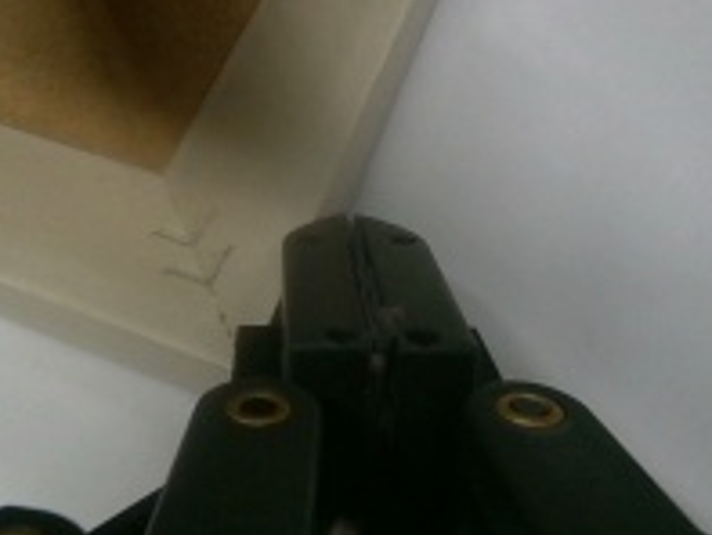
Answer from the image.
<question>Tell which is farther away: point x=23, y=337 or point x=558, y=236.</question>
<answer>point x=558, y=236</answer>
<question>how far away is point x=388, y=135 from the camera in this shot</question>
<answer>about 12.5 cm</answer>
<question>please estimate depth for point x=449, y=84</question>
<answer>about 13.9 cm</answer>
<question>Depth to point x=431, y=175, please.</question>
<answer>about 13.1 cm</answer>
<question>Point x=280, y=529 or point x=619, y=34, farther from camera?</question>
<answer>point x=619, y=34</answer>
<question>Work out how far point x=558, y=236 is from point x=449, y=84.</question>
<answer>about 3.4 cm</answer>
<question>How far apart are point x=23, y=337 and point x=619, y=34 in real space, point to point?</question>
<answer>about 11.3 cm</answer>
